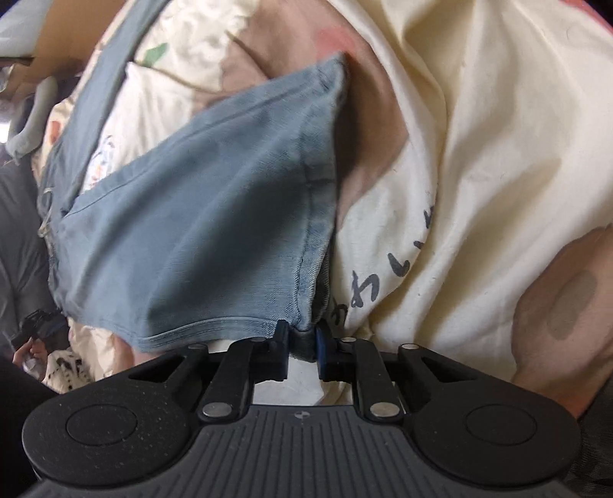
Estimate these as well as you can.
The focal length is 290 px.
- From the camera's point of view, is point (188, 72) more than 100 millimetres away?
= Yes.
- Given point (140, 72) and point (526, 411), return the one farther from the camera.
= point (140, 72)
- please estimate depth for point (521, 402)
I need it in millimetres. Number only.
= 51
- Find the distance between point (362, 461) and the camera. I need it in millimetres. Number only.
= 43
